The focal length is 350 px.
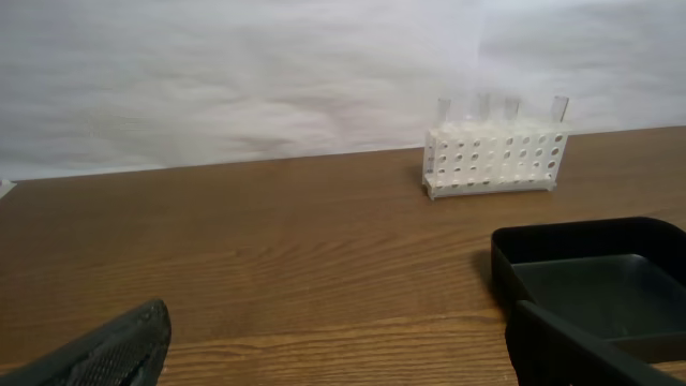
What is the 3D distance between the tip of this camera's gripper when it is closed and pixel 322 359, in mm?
209

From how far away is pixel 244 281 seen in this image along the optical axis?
366 mm

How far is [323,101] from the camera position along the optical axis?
0.595m

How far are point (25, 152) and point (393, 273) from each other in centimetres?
65.8

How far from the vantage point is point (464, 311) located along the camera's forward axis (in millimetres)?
316

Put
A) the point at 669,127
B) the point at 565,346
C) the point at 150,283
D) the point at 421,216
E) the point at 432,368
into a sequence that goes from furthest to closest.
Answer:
the point at 669,127 → the point at 421,216 → the point at 150,283 → the point at 432,368 → the point at 565,346

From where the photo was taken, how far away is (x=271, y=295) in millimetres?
346

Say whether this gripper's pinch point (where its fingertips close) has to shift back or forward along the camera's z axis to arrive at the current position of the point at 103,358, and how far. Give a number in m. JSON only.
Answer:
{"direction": "back", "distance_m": 0.023}

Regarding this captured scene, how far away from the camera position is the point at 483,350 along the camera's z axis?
0.920 ft

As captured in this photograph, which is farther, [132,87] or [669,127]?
[669,127]

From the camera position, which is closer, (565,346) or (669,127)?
(565,346)

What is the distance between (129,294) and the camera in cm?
35.7

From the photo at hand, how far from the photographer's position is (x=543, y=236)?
347mm

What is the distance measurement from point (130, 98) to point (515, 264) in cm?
60.7

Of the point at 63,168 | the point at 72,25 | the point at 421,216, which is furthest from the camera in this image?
the point at 63,168

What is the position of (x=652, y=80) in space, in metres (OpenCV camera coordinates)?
(0.578, -0.206, 0.628)

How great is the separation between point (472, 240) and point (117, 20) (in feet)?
1.912

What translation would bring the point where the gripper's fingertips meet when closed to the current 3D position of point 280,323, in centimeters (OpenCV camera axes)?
(-5.1, 8.2, 22.0)

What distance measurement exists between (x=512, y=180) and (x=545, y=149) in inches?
2.19

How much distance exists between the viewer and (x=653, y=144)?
0.605m

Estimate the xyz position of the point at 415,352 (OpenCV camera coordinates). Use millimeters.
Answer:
(65, 129, 282)

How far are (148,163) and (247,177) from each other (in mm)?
195

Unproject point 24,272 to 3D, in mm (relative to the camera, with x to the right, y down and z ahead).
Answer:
(-358, 91, 396)

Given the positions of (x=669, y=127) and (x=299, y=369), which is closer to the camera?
(x=299, y=369)

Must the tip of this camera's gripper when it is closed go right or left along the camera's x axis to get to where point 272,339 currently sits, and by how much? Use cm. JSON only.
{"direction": "left", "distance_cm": 5.5}

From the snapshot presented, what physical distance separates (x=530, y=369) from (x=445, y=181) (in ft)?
1.305

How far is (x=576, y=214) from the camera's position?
43.7 centimetres
